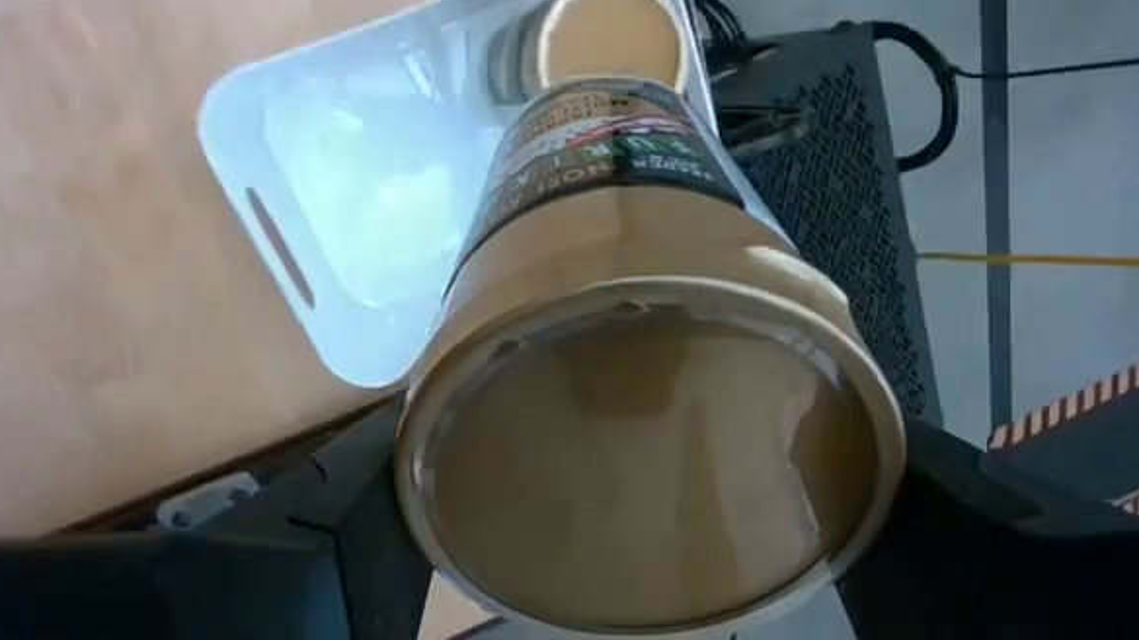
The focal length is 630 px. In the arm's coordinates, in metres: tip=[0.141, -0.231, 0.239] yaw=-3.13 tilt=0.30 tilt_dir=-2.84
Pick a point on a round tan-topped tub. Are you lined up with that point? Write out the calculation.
Round tan-topped tub: pixel (638, 397)
Going straight down, the gripper lands at: (613, 398)
Gap right in the picture ≈ -0.012 m (measured parallel to the ground, though from here the point appears right of the landing spot)
Gap up in the picture ≈ 0.018 m
Picture right, in the arm's axes = (cos(yaw), sin(yaw)) = (cos(-3.13), sin(-3.13)) = (-1.000, -0.012)
Picture up, in the arm's axes = (-sin(yaw), cos(yaw)) = (0.012, -1.000)
Move = gap right × picture right + gap up × picture up = -0.012 × (-1.000, -0.012) + 0.018 × (0.012, -1.000) = (0.012, -0.018) m
Target = tip + move = (0.141, -0.231) + (0.012, -0.018) = (0.153, -0.249) m
Length of the move = √(0.012² + (-0.018)²) = 0.022 m
Lined up (within 0.02 m)? 0.022 ≥ 0.02, so no
